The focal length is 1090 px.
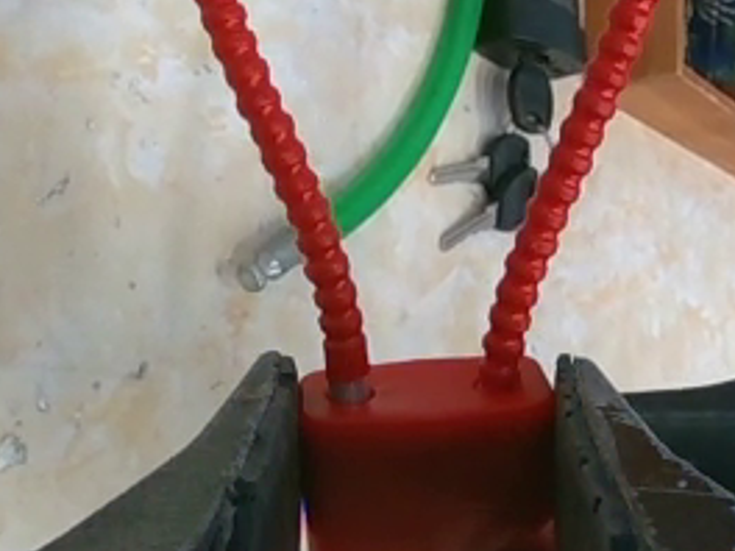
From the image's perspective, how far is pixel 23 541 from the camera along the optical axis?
0.267m

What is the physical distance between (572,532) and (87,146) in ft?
0.664

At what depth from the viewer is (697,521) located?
3.48 inches

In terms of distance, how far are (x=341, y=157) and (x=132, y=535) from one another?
0.932ft

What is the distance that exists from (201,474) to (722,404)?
9.9 cm

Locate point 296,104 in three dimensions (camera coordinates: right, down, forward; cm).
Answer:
(-2.2, -5.5, 34.9)

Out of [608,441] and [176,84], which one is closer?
[608,441]

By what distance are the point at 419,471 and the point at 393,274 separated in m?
0.255

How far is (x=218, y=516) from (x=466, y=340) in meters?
0.336

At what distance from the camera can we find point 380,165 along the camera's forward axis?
0.372m

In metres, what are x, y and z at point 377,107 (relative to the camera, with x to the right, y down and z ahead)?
(0.004, -0.060, 0.384)

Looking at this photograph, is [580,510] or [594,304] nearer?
[580,510]

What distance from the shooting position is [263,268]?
323 millimetres

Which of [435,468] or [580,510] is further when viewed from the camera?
[435,468]

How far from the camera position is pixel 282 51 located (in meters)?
0.345

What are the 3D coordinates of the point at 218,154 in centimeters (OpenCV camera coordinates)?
(-4.3, -3.6, 32.1)

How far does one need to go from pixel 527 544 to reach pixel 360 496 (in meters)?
0.023

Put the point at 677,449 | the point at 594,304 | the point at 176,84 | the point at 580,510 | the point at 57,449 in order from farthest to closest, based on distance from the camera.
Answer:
the point at 594,304 → the point at 176,84 → the point at 57,449 → the point at 677,449 → the point at 580,510

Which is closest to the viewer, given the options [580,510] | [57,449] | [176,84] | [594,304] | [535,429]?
[580,510]

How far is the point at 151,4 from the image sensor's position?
0.990 feet

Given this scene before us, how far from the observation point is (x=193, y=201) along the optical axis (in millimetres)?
313

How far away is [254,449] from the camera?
4.31 inches

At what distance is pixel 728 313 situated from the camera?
66.5cm
